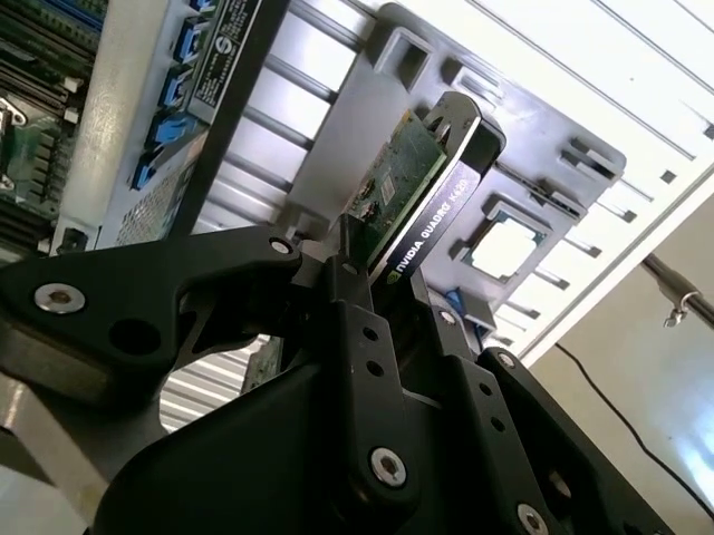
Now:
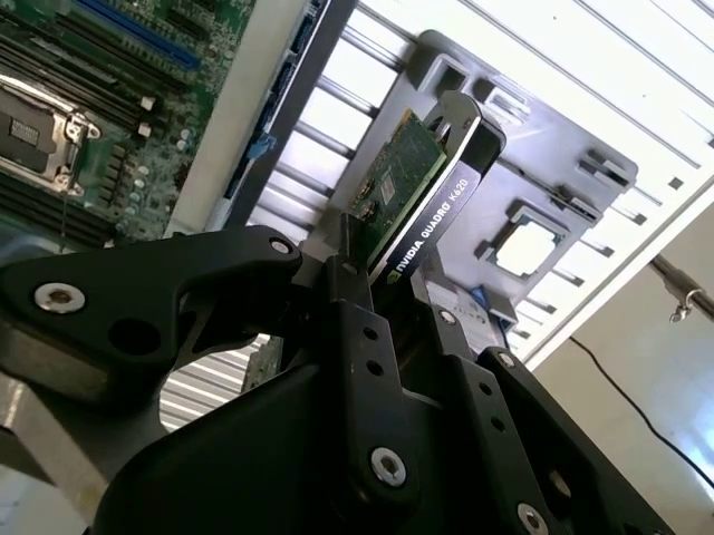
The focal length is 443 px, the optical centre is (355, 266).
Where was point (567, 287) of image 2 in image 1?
[551, 289]
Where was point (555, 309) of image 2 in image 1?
[538, 314]
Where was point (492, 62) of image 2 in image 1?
[462, 42]
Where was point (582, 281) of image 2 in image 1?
[568, 284]
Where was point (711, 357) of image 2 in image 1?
[709, 360]
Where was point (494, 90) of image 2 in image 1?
[462, 70]
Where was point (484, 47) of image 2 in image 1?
[452, 22]
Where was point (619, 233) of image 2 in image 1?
[606, 231]
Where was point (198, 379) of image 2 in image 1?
hidden
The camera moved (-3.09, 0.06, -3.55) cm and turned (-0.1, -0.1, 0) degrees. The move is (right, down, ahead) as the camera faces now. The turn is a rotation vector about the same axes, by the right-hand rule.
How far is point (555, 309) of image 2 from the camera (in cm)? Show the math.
In image 1: (538, 314)
Lens distortion: small
Without the rotation = (538, 314) rotated by (0.1, 0.1, 0) degrees = (539, 313)
Shift in x = 539 - 555 = -16 px
Pixels from centre = 539 - 355 = 184 px
Depth = (focal length * move right - pixels from centre * move ahead) / shift = (443 * (-3.09) - 184 * (-3.55)) / (-16) = (-1368.87 - (-653.2)) / (-16) = -715.67 / (-16) = 44.7 cm
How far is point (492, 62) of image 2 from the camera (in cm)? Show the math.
In image 1: (462, 42)
Lens distortion: small
Without the rotation = (462, 42) rotated by (0.1, 0.1, 0) degrees = (463, 41)
Shift in x = 463 - 492 = -29 px
Pixels from centre = 463 - 355 = 108 px
Depth = (focal length * move right - pixels from centre * move ahead) / shift = (443 * (-3.09) - 108 * (-3.55)) / (-29) = (-1368.87 - (-383.4)) / (-29) = -985.47 / (-29) = 34.0 cm
